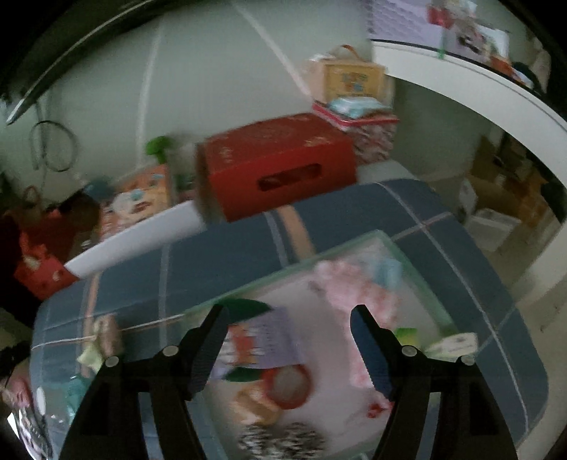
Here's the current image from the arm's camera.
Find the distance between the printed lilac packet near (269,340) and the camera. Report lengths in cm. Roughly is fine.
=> Approx. 20 centimetres.
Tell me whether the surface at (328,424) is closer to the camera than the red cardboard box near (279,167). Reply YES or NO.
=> YES.
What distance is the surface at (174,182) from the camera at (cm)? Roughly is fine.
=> Approx. 48 centimetres.
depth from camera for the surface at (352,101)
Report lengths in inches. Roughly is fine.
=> Approx. 17 inches.
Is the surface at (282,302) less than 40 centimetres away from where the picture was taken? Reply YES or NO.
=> YES.
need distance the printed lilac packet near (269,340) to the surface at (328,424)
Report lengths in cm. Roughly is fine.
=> Approx. 12 centimetres.
